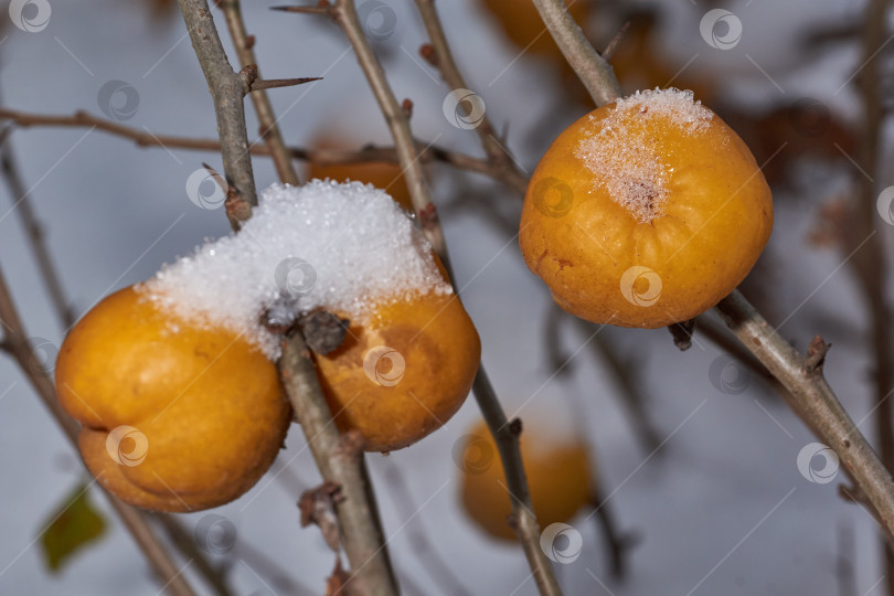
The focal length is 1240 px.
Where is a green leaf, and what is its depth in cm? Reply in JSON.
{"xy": [71, 528], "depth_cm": 23.3}
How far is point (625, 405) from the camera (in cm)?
27.2
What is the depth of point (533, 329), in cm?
29.1
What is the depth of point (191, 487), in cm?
12.8
